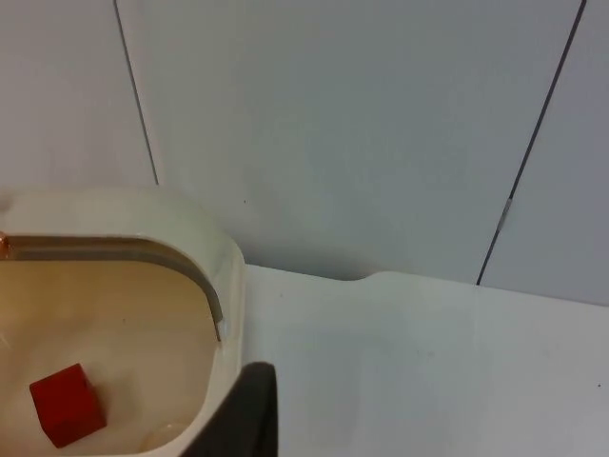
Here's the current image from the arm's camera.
So how far away from us is the block near column 67, row 405 in this picture? 54.6 centimeters, roughly.
Along the viewing direction, how far away is the spot at column 506, row 312? That's 69.9 centimeters.
Depth to the spot at column 345, row 277, please. I'd estimate 77.0 centimeters.
What depth would a depth sensor at the camera report for the spot at column 146, row 407? About 59.3 centimeters from the camera.
What's the depth to the spot at column 71, row 49? Roughly 58.3 centimeters.
Give the 3D distance separating the spot at column 146, row 407 and the block near column 67, row 405. 7.8 centimeters or so.
